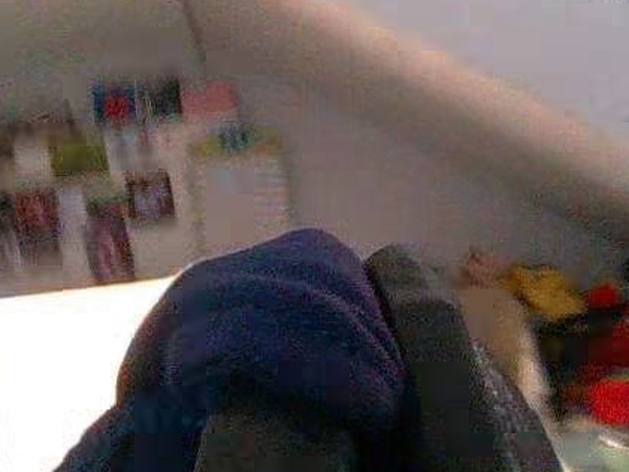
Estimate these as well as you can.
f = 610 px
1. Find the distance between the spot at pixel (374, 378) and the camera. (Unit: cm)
Its depth is about 6.2cm.
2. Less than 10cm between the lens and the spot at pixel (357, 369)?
Yes.
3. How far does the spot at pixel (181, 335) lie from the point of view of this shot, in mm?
The depth is 67mm.
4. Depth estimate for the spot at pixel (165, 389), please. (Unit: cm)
It's roughly 7.0cm from the lens.
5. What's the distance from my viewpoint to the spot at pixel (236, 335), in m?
Its depth is about 0.062m.
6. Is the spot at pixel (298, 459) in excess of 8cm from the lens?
No.
